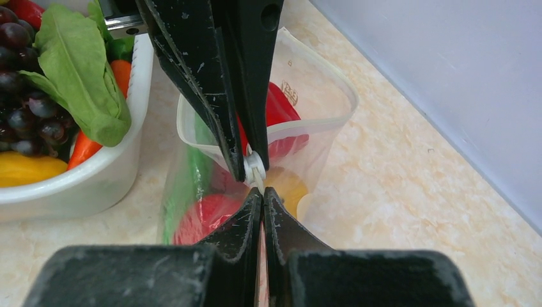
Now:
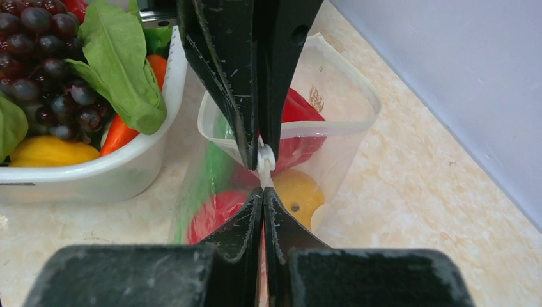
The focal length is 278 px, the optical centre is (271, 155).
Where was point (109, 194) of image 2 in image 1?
[81, 207]
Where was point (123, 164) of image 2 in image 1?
[87, 178]
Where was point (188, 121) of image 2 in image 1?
[163, 126]
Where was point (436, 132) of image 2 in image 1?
[413, 120]
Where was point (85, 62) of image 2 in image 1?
[41, 73]
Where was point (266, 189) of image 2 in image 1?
on the gripper
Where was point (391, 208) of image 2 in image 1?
[372, 198]
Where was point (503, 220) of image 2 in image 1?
[481, 202]
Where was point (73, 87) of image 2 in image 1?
[31, 100]
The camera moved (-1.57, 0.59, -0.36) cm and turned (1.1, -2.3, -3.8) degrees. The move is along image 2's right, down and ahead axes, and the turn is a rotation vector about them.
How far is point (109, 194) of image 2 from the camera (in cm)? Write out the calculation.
In image 1: (81, 207)
Lens distortion: small
With the camera's turn undone = (81, 207) rotated by (-1.1, 2.3, 3.8) degrees = (93, 199)
Parallax in x = 93 - 109 = -16 px
Pixels from centre = 93 - 271 = -178 px
Depth = (focal length * move right - pixels from centre * move ahead) / parallax = (278 * (-1.57) - (-178) * (-0.36)) / (-16) = (-436.46 - 64.08) / (-16) = -500.54 / (-16) = 31.3 cm
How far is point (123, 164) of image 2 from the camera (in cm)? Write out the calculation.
In image 1: (87, 178)
Lens distortion: small
With the camera's turn undone = (87, 178) rotated by (-1.1, 2.3, 3.8) degrees = (101, 171)
Parallax in x = 101 - 123 = -22 px
Pixels from centre = 101 - 271 = -170 px
Depth = (focal length * move right - pixels from centre * move ahead) / parallax = (278 * (-1.57) - (-170) * (-0.36)) / (-22) = (-436.46 - 61.2) / (-22) = -497.66 / (-22) = 22.6 cm
